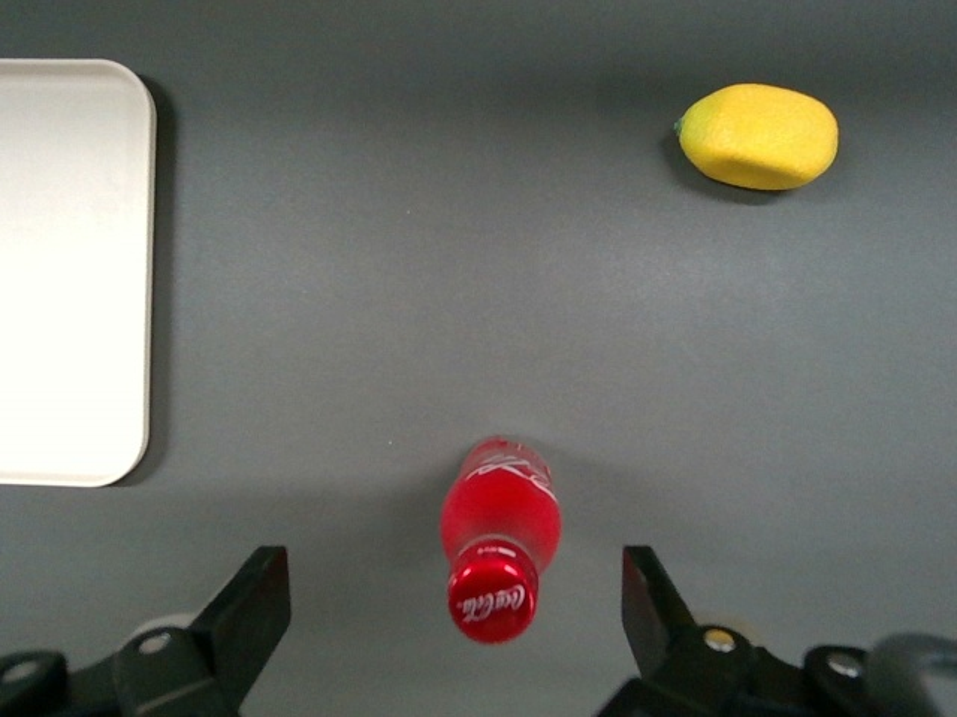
What does the arm have to do, in the gripper's frame, to bring its fingertips to the tray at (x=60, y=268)?
left: 263 mm, up: 84 mm, forward: 221 mm
Give me the side offset to the coke bottle, measured from the fingertips.
right: 14 mm
What is the forward (approach-axis) distance from the jaw tips to the coke bottle?
24 mm
